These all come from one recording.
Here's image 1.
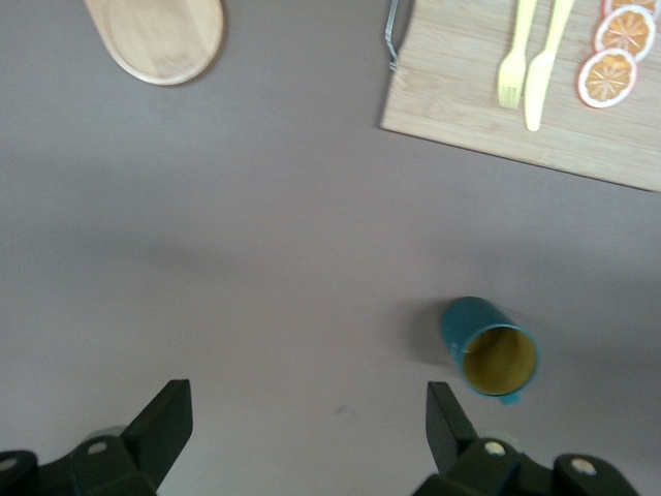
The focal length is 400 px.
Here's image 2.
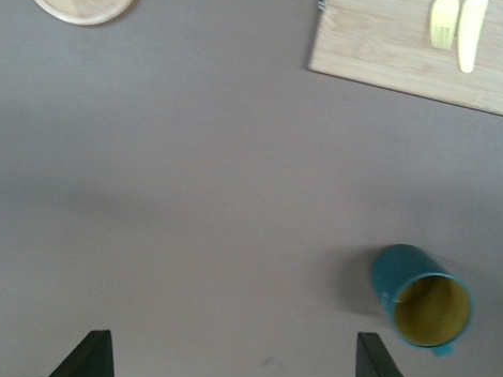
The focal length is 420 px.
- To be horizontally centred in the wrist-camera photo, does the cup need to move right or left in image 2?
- Left.
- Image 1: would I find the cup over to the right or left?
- Right.
